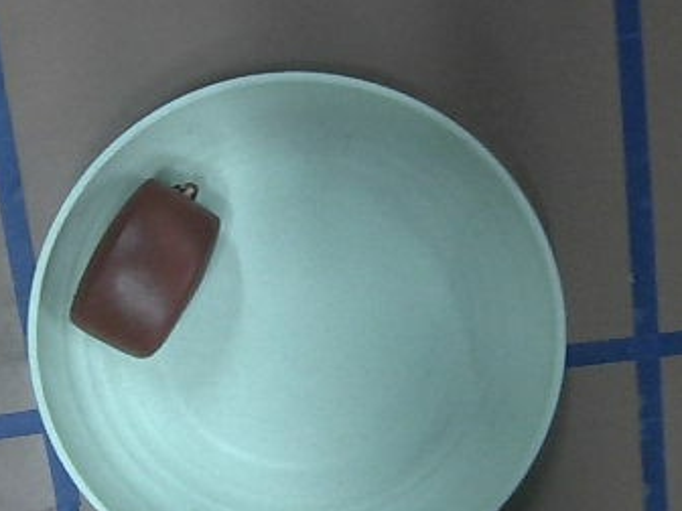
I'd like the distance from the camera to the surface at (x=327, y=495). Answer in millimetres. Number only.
378
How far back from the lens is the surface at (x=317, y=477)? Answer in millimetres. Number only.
378
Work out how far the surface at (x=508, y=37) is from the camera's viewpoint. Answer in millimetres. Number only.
365
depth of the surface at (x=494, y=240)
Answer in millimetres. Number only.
361
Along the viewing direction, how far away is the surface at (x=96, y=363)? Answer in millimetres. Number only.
361
